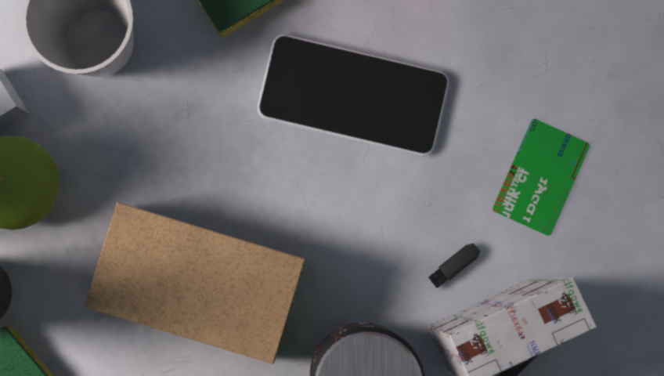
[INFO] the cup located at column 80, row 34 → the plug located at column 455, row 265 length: 36.8 centimeters.
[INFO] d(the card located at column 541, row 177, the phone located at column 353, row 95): 17.2 centimeters.
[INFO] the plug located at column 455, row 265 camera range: 112.6 centimeters.
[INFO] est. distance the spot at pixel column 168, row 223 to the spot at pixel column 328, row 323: 16.5 centimeters.
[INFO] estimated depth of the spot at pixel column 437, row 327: 106.5 centimeters.
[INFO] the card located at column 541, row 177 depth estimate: 114.2 centimeters.
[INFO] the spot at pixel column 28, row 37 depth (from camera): 103.9 centimeters.
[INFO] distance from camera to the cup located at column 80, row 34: 114.0 centimeters.
